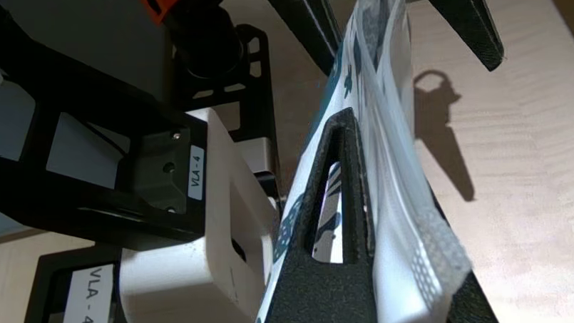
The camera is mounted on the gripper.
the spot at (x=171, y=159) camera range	31.2 cm
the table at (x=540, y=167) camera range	38.6 cm
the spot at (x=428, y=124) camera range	44.1 cm
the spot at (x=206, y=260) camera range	29.2 cm
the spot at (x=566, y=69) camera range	42.5 cm
